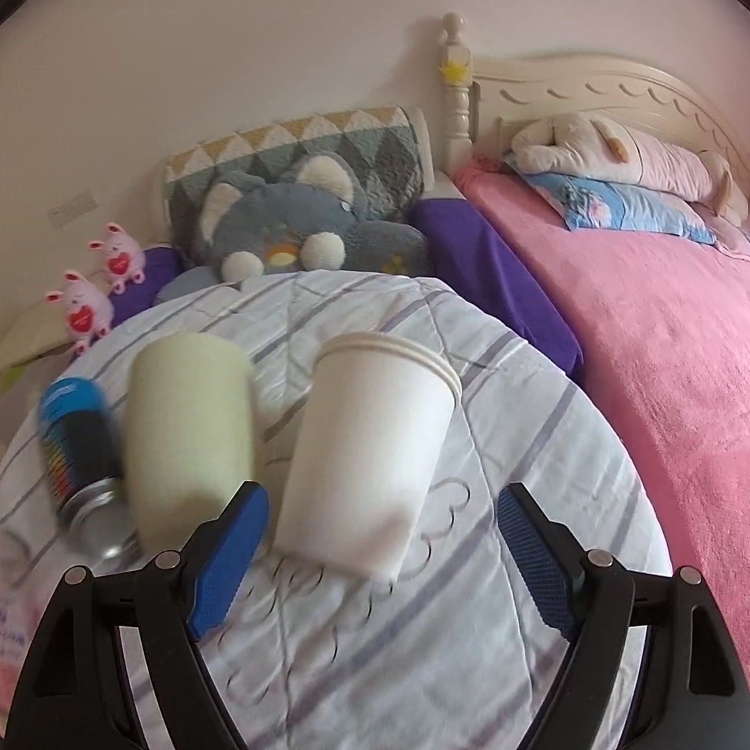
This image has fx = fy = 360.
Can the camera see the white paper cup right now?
yep
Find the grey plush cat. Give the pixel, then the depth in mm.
(285, 225), 670 mm
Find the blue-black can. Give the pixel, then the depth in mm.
(80, 461), 134 mm
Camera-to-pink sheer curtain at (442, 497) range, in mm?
I don't see any pink sheer curtain in this image.
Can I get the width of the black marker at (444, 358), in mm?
The camera can't see the black marker from here.
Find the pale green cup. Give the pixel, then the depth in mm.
(190, 427), 137 mm
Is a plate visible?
nope
